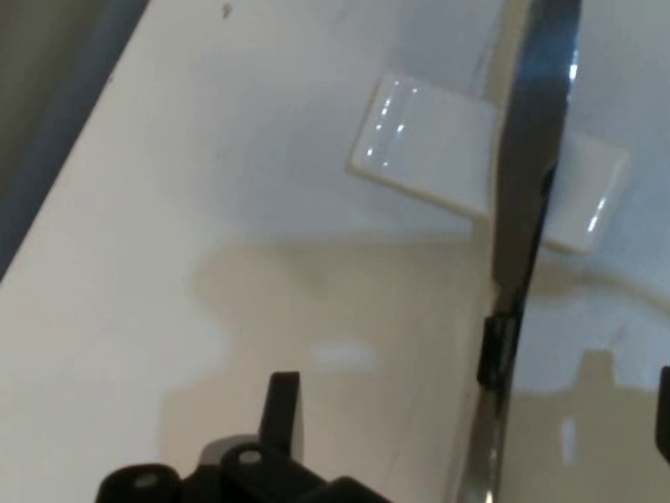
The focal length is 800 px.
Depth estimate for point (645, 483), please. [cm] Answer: 23 cm
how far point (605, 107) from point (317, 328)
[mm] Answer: 110 mm
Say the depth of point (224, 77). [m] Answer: 0.27 m
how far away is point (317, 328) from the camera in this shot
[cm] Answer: 26 cm
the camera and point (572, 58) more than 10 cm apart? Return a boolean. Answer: True
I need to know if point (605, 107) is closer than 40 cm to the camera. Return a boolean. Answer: True
